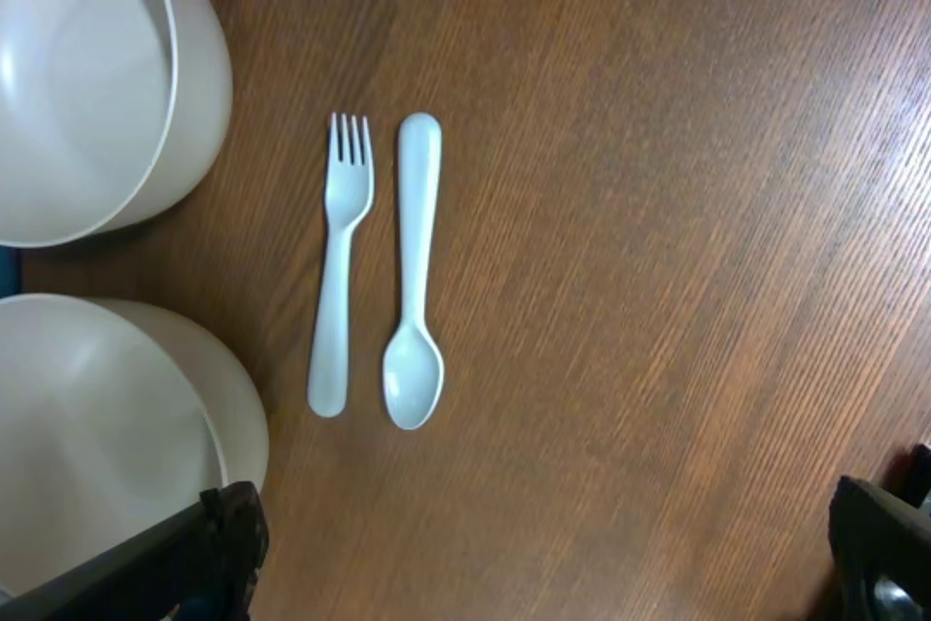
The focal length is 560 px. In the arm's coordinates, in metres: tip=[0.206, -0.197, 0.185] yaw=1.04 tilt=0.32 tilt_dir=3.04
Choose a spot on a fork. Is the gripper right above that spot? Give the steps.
Fork: at (349, 195)
Going straight down, the gripper lands at: (586, 323)
Error right in the image: about -0.124 m
Error up in the image: about 0.064 m
Image right, in the arm's axes = (cos(yaw), sin(yaw)) = (cos(1.04), sin(1.04)) = (0.506, 0.862)
Image up, in the arm's axes = (-sin(yaw), cos(yaw)) = (-0.862, 0.506)
Move = error right * image right + error up * image up = -0.124 * (0.506, 0.862) + 0.064 * (-0.862, 0.506) = (-0.118, -0.075) m
New position = tip + move = (0.206, -0.197) + (-0.118, -0.075) = (0.088, -0.272) m
Length of the move = sqrt((-0.118)^2 + (-0.075)^2) = 0.140 m
Lined up (within 0.02 m)? 0.140 >= 0.02, so no
